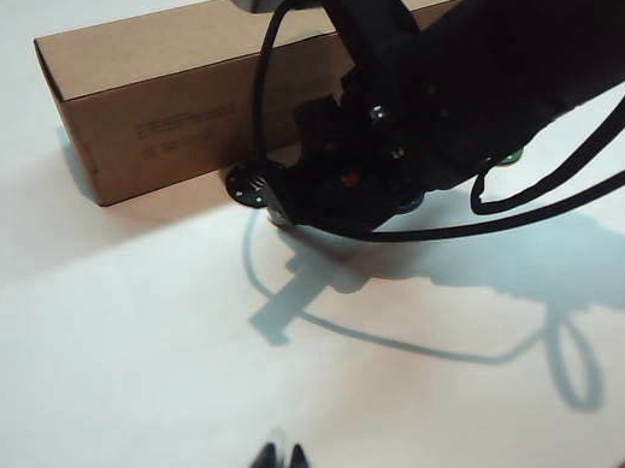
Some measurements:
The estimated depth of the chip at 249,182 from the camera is 31.9 cm.
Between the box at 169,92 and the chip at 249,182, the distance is 6.7 cm.
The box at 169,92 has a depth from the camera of 28.0 cm.
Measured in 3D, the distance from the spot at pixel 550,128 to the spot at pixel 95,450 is 32.5 cm.
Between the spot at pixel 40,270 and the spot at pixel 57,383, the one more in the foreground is the spot at pixel 57,383.
